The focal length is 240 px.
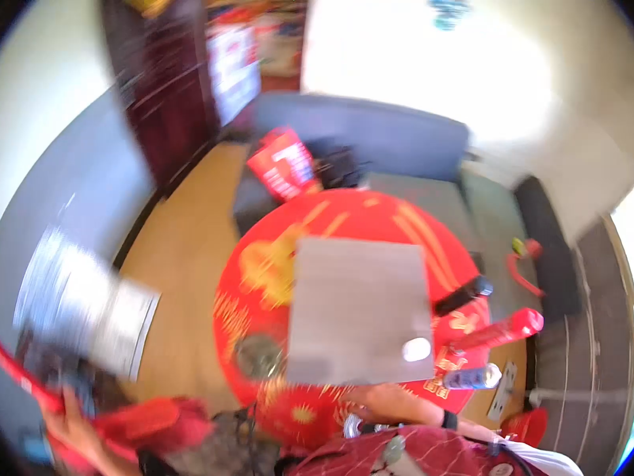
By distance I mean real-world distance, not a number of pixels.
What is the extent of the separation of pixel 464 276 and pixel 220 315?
2.673 ft

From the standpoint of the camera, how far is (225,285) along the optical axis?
0.71m

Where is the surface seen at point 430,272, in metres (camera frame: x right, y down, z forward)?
(0.374, 0.113, 0.738)

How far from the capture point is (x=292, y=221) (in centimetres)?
83.6

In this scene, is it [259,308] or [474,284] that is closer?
[474,284]

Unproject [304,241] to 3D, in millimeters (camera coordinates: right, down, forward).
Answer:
(-41, 11, 781)

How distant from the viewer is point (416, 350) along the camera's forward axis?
22.62 inches

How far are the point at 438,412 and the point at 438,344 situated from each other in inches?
15.75

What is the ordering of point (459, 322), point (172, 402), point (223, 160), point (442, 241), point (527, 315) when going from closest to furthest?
point (172, 402) < point (527, 315) < point (459, 322) < point (442, 241) < point (223, 160)

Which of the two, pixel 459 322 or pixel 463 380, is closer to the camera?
pixel 463 380

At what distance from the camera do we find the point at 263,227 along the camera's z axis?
0.82m

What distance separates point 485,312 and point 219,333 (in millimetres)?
891

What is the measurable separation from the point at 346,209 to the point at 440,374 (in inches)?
25.81

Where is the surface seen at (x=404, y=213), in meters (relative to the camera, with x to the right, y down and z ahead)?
(0.330, -0.092, 0.880)

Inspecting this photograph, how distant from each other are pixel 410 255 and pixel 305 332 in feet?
1.37

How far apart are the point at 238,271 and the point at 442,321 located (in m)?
0.68

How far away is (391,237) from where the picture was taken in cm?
79.8

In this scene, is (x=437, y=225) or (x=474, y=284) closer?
(x=474, y=284)

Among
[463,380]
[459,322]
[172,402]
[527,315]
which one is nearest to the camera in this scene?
[172,402]

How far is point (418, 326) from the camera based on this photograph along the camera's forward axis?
25.75 inches

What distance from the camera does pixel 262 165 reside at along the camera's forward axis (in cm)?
96.8

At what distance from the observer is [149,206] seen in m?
1.39

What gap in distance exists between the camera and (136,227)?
1.29 meters
